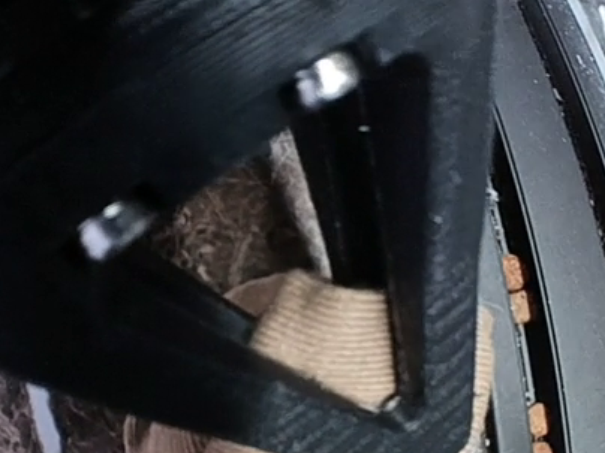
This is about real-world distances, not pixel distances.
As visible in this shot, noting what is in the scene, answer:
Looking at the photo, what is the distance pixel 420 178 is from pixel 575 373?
8.3cm

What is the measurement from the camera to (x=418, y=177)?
0.052 m

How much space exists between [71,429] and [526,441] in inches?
4.01

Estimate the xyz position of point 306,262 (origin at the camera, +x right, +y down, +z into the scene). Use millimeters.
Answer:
(1, 8, 112)

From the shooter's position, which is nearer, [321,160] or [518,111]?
[321,160]

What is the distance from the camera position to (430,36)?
42mm

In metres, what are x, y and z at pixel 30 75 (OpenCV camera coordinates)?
(-0.018, -0.010, 0.030)

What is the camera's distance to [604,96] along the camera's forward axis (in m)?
0.129

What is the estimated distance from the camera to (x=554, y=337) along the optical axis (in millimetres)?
108

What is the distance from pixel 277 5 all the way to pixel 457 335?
0.046 meters

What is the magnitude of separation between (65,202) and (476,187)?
0.041 metres

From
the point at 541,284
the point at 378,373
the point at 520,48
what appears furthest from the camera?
the point at 520,48

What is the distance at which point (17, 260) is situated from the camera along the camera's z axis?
0.034 metres

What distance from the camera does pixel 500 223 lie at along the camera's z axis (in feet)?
0.393

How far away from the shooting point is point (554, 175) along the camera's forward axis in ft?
0.393

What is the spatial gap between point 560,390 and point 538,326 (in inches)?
0.64

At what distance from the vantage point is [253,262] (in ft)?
0.367

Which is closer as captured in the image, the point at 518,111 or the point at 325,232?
the point at 325,232

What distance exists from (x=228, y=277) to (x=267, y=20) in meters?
0.081

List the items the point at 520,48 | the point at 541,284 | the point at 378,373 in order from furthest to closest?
the point at 520,48 > the point at 541,284 > the point at 378,373

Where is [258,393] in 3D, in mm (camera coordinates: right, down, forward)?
(-5, 18, 53)

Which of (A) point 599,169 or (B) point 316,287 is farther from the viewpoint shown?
(A) point 599,169

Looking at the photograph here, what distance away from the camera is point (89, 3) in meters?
0.030
